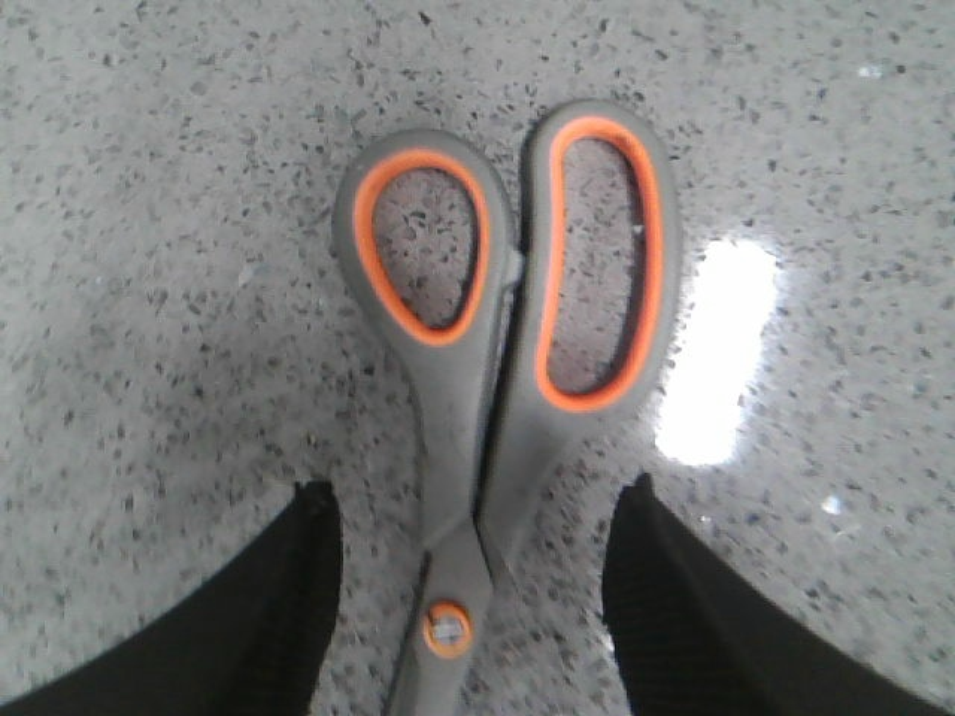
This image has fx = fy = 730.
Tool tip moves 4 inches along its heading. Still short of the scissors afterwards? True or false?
false
